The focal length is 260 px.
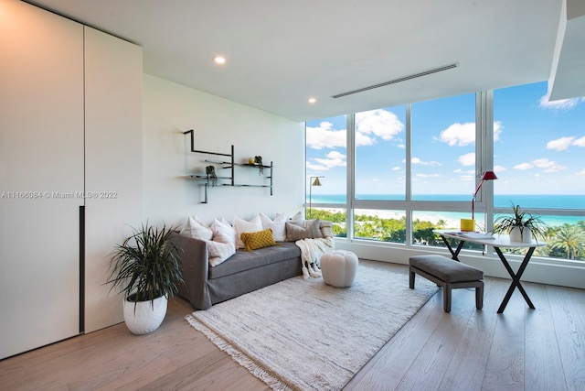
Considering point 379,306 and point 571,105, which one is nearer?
point 379,306

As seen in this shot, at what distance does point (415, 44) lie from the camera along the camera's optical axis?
8.82 feet

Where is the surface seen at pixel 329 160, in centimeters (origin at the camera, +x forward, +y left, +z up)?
(575, -80, 76)

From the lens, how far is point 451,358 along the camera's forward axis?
6.55 ft

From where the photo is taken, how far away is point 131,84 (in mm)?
2676

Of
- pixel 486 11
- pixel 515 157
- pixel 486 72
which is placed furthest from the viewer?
pixel 515 157

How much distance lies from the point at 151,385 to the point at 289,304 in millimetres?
1494

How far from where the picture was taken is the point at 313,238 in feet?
14.3

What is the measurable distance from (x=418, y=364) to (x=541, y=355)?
994mm

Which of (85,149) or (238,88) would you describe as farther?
(238,88)

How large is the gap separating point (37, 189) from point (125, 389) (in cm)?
171

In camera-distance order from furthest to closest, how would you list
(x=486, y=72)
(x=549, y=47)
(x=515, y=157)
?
(x=515, y=157) > (x=486, y=72) > (x=549, y=47)

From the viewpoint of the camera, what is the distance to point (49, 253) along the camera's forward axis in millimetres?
2217

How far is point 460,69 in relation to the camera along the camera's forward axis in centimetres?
319

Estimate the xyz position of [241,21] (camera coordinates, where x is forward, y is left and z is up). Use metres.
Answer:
(2.36, 0.45, 1.55)

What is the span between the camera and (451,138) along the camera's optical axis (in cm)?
444

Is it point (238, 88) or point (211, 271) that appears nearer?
point (211, 271)

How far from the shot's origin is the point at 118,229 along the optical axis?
8.52 ft

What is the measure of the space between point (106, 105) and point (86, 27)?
69 cm

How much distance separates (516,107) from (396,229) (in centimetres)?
259

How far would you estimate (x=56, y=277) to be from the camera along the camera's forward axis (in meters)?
2.25

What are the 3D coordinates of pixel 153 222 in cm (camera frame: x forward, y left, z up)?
(343, 181, -34)

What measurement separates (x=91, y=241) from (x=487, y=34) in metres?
4.16
